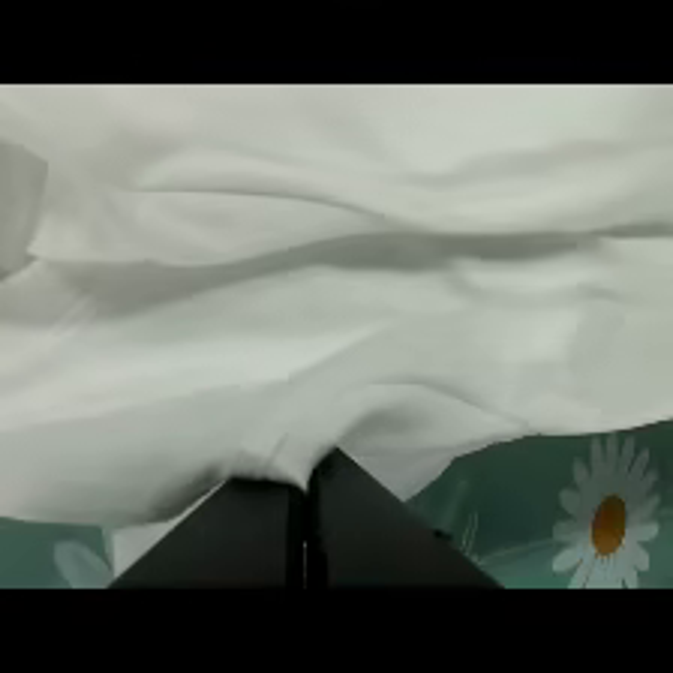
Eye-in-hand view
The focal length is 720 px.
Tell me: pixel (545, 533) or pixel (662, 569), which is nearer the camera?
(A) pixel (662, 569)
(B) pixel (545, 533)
B
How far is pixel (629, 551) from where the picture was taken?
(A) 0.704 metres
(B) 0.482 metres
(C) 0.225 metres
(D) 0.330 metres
B
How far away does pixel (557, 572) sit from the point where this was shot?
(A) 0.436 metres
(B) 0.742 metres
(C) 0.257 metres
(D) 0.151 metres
A
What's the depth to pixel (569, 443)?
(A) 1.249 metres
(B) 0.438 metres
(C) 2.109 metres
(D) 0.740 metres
B
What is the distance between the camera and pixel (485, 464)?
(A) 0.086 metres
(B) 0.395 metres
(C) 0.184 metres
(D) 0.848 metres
B
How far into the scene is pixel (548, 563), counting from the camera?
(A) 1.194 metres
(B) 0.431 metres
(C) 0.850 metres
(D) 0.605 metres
B
